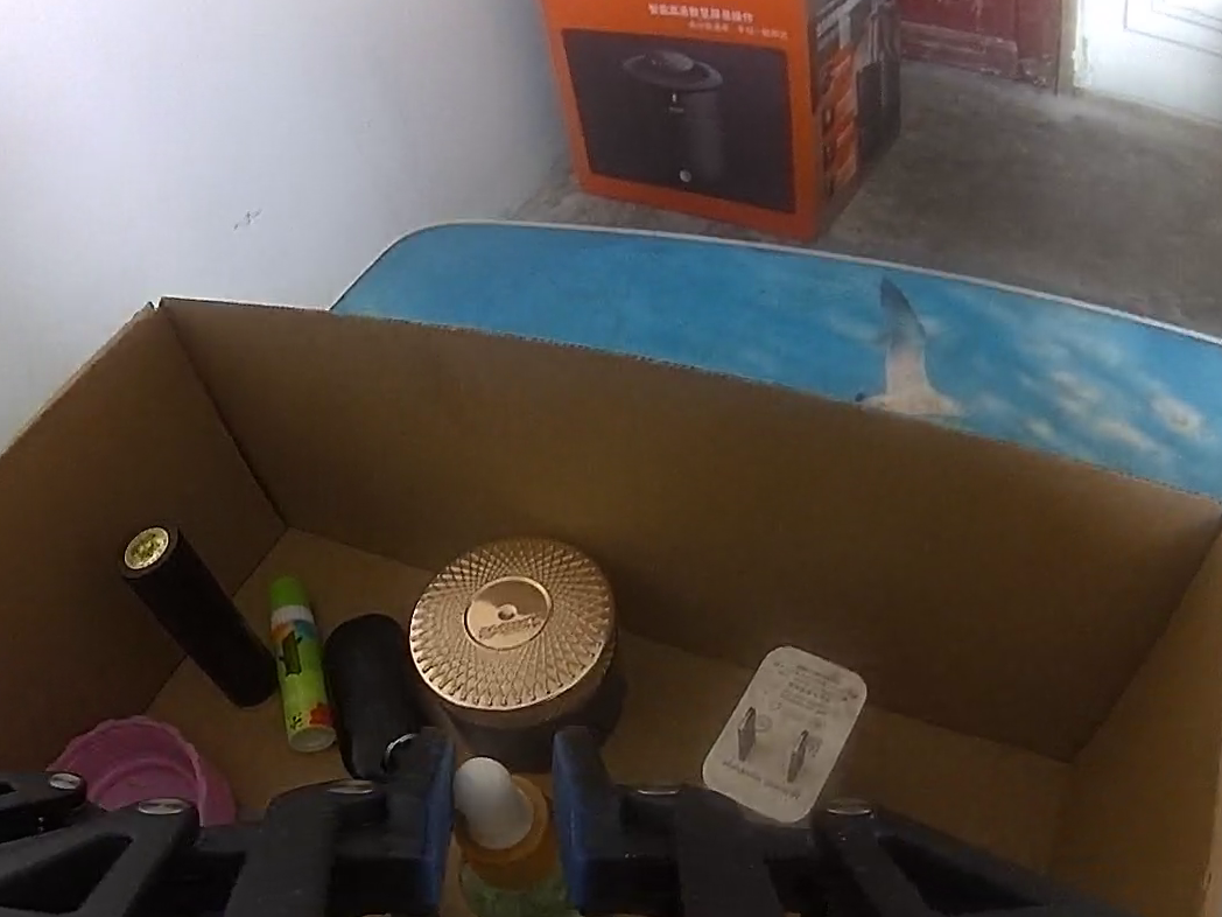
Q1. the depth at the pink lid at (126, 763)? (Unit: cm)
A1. Roughly 25.9cm from the viewpoint.

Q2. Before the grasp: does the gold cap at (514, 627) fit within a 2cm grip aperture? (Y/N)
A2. N.

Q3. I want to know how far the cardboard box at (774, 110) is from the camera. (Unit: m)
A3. Looks like 1.003m.

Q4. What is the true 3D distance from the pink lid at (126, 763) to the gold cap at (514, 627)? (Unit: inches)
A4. Around 5.5in.

